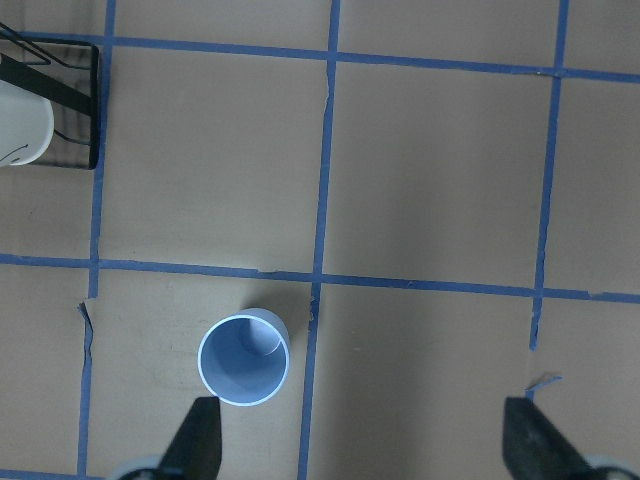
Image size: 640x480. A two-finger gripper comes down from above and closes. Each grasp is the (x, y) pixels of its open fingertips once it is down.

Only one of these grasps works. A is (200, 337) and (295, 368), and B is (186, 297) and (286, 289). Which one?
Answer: A

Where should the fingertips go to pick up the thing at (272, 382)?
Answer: [[204, 328], [290, 379]]

